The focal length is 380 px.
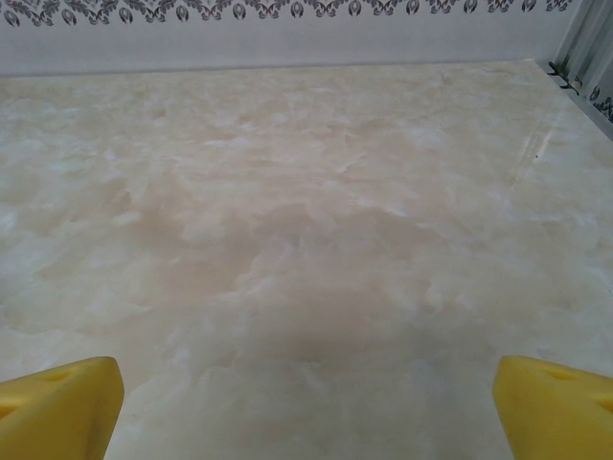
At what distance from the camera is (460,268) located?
213 millimetres

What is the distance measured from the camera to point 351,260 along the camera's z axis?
0.22m

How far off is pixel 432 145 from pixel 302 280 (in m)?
0.16

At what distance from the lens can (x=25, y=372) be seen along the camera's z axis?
17.8 centimetres

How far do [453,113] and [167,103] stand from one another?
0.26m

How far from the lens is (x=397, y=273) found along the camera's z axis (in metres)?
0.21

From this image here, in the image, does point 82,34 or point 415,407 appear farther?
point 82,34

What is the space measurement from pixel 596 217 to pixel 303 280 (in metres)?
0.19

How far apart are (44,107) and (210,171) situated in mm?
200

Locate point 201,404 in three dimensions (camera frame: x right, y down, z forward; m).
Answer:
(-0.047, 0.076, 0.166)

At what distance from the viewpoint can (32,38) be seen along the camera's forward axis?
40.2 centimetres

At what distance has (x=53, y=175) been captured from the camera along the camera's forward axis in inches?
10.97

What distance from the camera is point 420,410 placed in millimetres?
163

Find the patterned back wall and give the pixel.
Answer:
[287, 38]

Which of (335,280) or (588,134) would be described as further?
(588,134)

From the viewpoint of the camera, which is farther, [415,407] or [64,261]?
[64,261]

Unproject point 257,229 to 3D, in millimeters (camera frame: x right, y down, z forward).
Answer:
(-31, -3, 237)

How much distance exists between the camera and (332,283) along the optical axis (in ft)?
0.68
